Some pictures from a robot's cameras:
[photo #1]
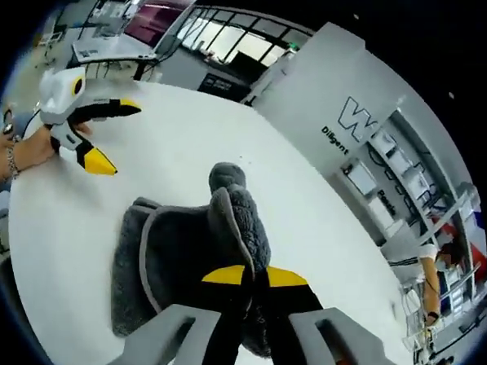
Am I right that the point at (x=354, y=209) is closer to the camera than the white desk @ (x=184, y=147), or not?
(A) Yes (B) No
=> B
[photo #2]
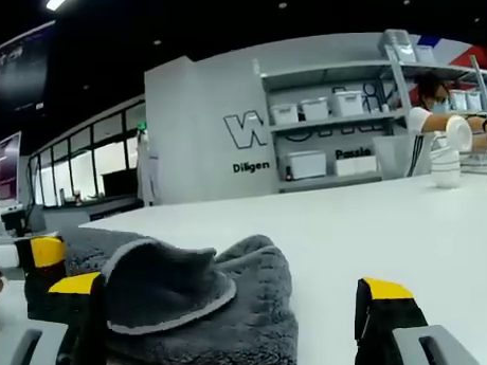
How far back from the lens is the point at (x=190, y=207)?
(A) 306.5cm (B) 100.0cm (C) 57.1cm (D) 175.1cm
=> B
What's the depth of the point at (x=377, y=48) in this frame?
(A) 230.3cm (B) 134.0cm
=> A
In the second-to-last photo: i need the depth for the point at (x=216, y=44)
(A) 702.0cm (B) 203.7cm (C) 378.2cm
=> C
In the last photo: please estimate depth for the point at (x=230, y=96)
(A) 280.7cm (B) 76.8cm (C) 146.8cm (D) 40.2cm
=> A
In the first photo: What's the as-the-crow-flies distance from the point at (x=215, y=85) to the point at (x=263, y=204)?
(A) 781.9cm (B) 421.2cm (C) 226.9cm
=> C
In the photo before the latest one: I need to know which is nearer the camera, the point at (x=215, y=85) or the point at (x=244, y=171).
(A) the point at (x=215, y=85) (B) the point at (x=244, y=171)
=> B
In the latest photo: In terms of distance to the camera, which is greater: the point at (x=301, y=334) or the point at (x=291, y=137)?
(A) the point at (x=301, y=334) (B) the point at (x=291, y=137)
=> B
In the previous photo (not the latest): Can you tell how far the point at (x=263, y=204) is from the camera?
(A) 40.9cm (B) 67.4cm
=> A
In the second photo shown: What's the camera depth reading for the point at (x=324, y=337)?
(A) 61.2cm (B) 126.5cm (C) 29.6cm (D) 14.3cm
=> D
